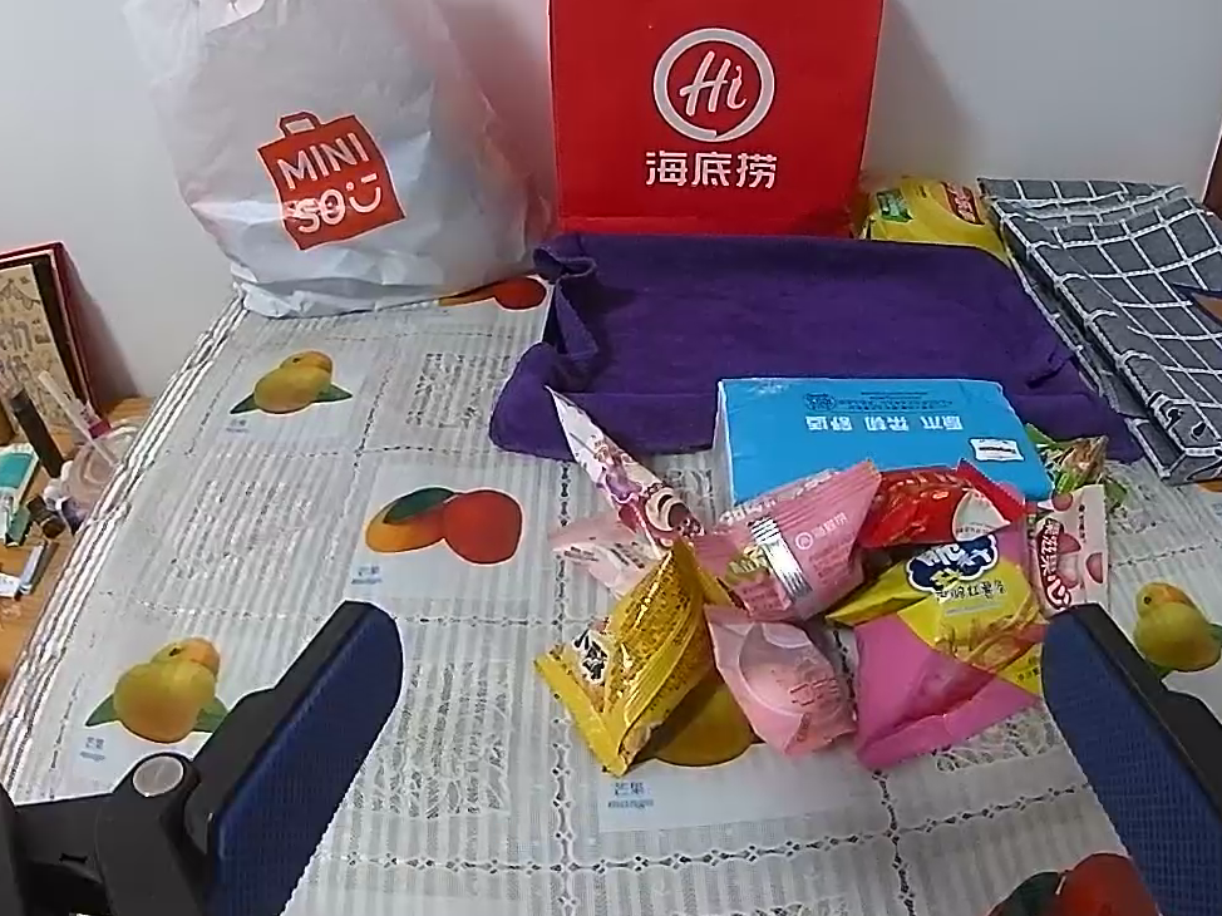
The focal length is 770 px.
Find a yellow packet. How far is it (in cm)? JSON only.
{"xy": [635, 665], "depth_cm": 27.6}
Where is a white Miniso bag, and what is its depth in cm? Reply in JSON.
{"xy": [321, 109], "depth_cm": 42.8}
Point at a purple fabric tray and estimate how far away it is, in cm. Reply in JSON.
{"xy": [649, 319], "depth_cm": 53.5}
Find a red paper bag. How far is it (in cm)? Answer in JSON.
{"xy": [711, 48], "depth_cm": 49.3}
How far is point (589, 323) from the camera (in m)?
0.518
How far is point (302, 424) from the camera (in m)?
0.427
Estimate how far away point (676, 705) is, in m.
0.296
